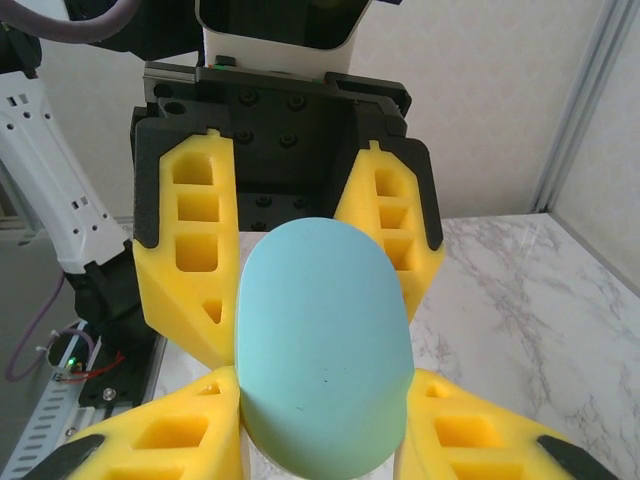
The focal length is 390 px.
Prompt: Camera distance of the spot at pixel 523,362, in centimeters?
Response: 50.2 cm

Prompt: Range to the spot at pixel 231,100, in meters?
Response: 0.135 m

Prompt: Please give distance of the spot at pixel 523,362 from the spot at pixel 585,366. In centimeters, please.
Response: 7.8 cm

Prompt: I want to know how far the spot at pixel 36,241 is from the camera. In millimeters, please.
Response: 704 mm

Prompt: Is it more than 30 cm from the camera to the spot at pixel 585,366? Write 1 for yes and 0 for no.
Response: 1

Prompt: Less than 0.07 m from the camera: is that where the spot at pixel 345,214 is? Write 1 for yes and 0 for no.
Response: 0

